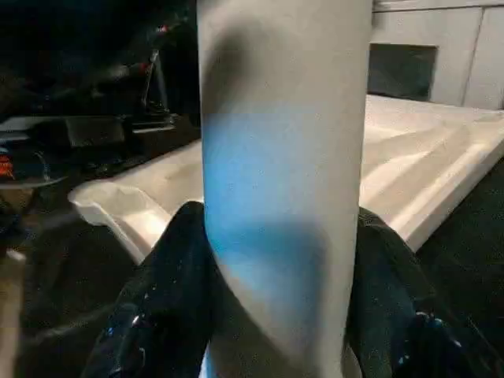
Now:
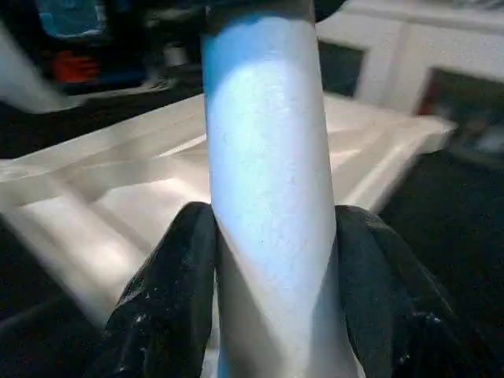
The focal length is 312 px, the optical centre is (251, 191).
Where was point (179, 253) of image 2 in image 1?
on the gripper
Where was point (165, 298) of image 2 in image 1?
on the gripper
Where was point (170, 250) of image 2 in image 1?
on the gripper
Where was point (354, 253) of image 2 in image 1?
on the gripper
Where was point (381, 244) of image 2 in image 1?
on the gripper
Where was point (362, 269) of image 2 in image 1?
on the gripper
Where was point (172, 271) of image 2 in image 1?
on the gripper
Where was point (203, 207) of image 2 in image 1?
on the gripper
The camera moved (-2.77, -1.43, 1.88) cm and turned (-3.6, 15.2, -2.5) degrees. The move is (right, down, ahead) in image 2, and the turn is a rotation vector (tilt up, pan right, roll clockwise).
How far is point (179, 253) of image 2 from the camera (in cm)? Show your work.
Same point in image 1: it moves with the camera, so can't triangulate
Depth by eye: about 7.3 cm
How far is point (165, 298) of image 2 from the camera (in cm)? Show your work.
Same point in image 1: it moves with the camera, so can't triangulate
Depth by eye: about 6.3 cm
